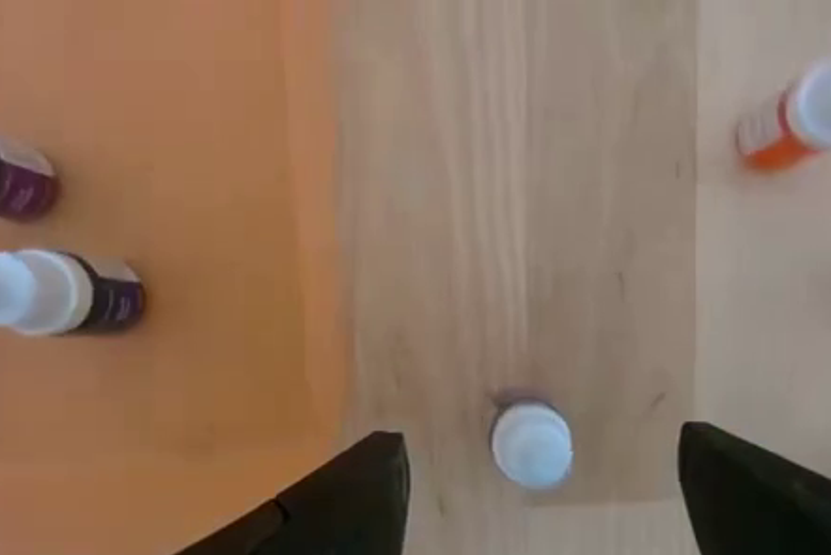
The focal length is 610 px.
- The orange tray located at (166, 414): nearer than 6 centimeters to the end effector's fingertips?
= No.
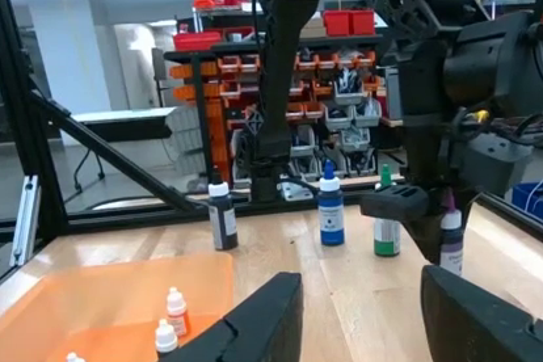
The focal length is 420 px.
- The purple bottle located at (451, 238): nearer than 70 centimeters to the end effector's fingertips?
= Yes.
